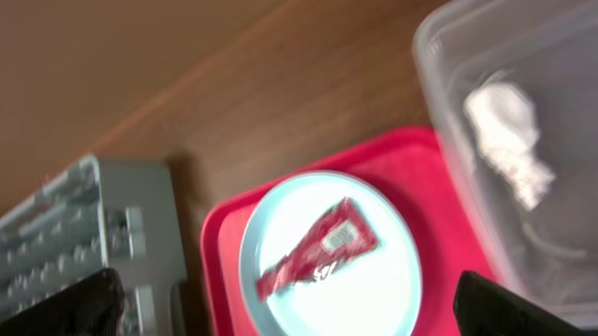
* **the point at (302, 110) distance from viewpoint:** 378 mm
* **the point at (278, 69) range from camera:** 401 mm
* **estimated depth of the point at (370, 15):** 348 mm
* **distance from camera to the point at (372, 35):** 345 mm
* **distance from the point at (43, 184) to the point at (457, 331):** 784 mm
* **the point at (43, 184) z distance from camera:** 697 mm
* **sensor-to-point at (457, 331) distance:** 277 mm
